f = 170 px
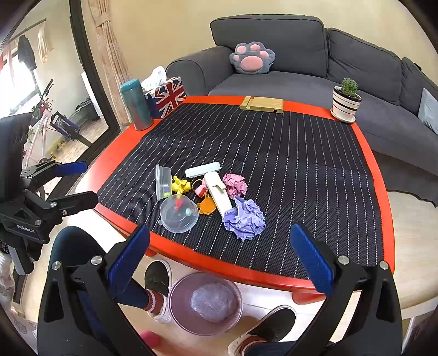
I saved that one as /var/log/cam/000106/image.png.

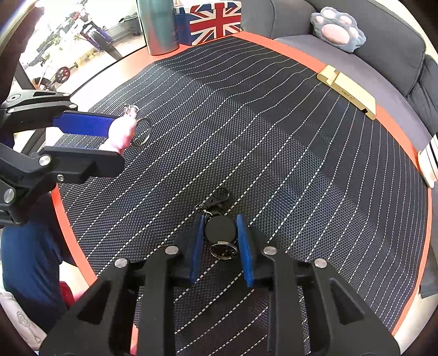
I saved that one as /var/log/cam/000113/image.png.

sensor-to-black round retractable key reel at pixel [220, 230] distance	11.5 cm
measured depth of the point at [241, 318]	9.6 cm
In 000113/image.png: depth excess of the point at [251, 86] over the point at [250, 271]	13.2 cm
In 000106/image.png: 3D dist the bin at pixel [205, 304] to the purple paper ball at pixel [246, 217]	50.7 cm
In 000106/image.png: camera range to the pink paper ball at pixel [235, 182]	24.9 cm
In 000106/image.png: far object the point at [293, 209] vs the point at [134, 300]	the point at [134, 300]
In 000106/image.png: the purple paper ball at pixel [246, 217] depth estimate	20.9 cm
